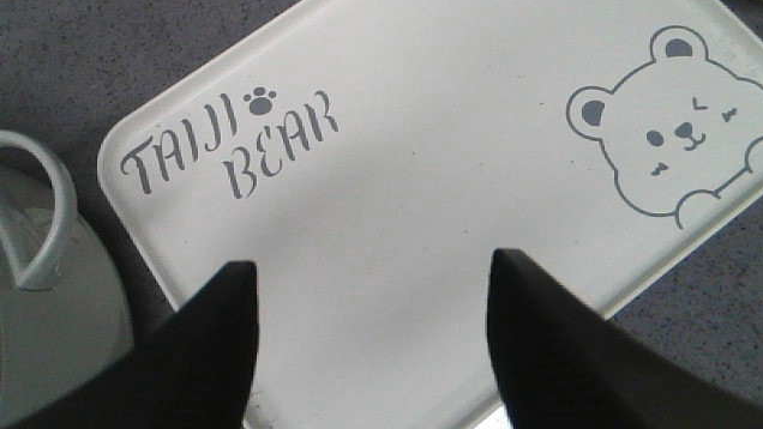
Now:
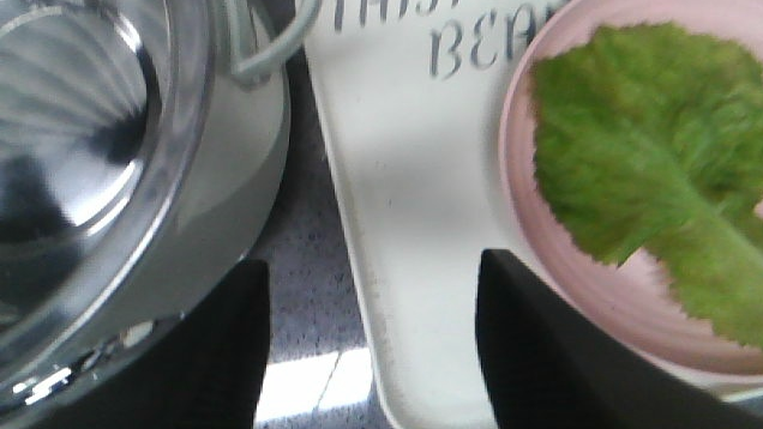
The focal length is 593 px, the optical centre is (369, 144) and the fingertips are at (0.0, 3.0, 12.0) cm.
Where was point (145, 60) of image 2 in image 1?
out of view
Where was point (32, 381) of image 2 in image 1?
out of view
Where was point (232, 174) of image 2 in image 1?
[79, 362]
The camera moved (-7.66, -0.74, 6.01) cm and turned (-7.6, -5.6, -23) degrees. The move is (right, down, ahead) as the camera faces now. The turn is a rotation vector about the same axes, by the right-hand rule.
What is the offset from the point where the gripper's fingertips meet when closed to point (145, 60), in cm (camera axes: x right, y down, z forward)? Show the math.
Same point in image 1: out of view, so can't triangulate
Depth by eye ≈ 29.3 cm
Right of the camera = (x - centre x) × depth / focal length = (145 - 369) × 29.3 / 593 = -11.1 cm
Down from the camera = (y - centre y) × depth / focal length = (60 - 144) × 29.3 / 593 = -4.2 cm
From the fingertips = (right, down, depth) - fingertips = (-11.1, -4.2, 29.3) - (0.0, 3.0, 12.0) = (-11.1, -7.2, 17.3) cm
Between the fingers? no
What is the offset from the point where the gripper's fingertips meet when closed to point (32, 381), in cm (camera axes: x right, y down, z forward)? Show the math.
Same point in image 1: out of view, so can't triangulate
Depth by eye ≈ 18.3 cm
Right of the camera ≈ -10.3 cm
Down from the camera ≈ 7.2 cm
From the fingertips = (right, down, depth) - fingertips = (-10.3, 7.2, 18.3) - (0.0, 3.0, 12.0) = (-10.3, 4.2, 6.3) cm
Between the fingers? no
